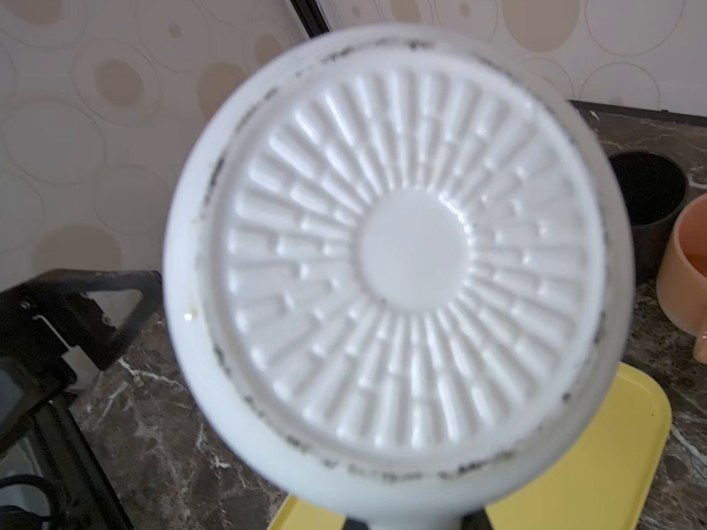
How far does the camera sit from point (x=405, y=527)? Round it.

Around 6 cm.

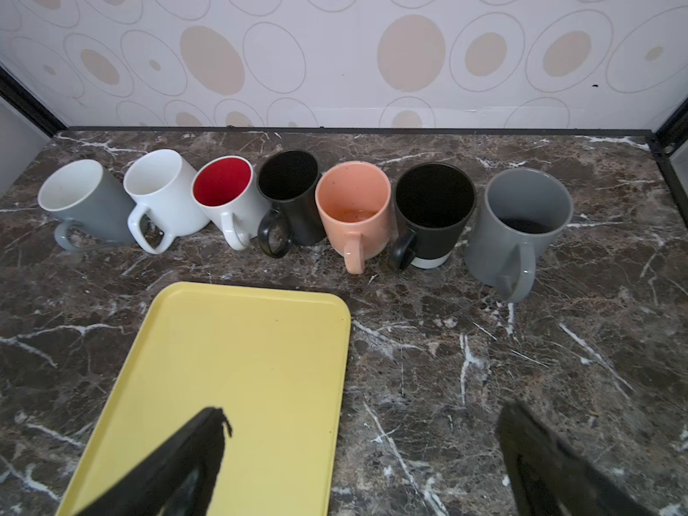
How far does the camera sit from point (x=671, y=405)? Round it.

Around 27 cm.

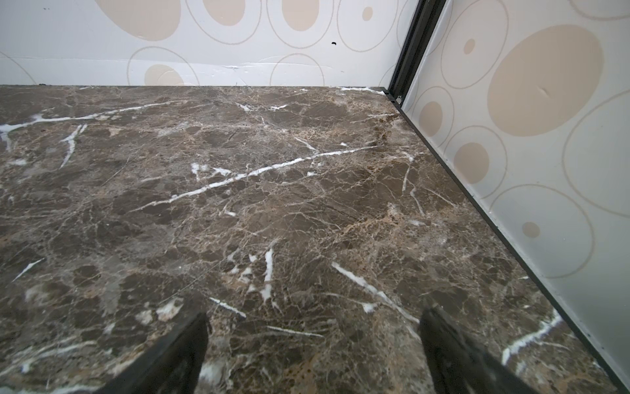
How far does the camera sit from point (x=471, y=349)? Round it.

Around 7 cm.

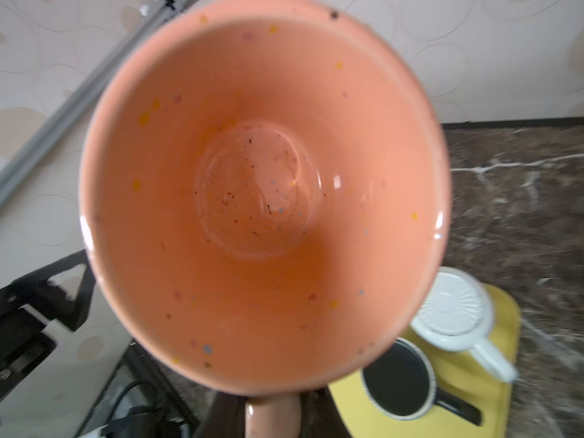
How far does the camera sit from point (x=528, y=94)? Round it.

Around 47 cm.

